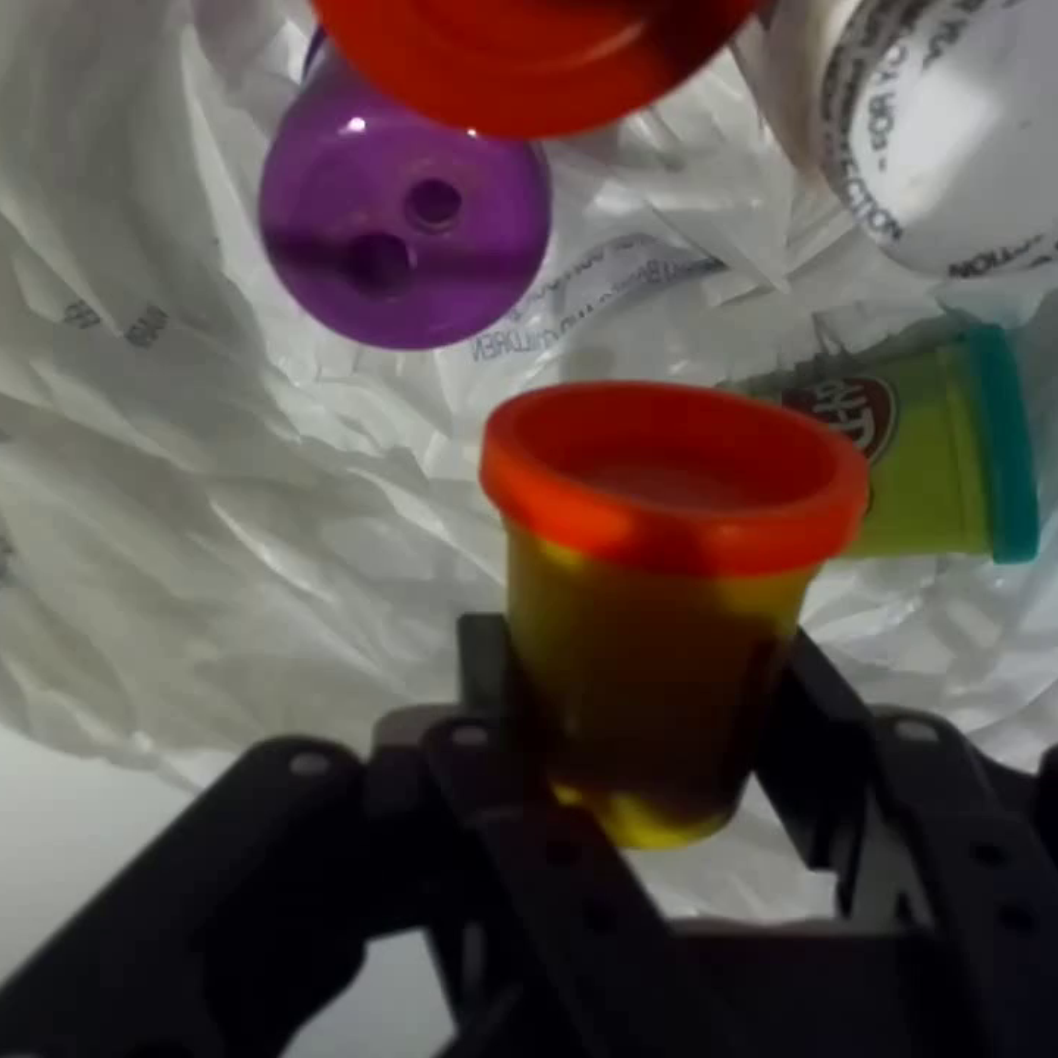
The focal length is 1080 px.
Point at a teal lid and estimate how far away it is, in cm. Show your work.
Location: (994, 365)
Edge pixels: (988, 325), (1020, 561)
Apparent span = sqrt((1020 - 988)^2 + (561 - 325)^2) = 238 px
Actual span: about 5.1 cm
Depth = focal length * actual span / apparent span = 1080 * 5.1 / 238 = 23.1 cm
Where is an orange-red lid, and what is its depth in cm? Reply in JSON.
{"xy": [681, 479], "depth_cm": 15.4}
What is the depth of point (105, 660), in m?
0.195
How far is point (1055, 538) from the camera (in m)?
0.241
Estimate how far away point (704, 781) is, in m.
0.147
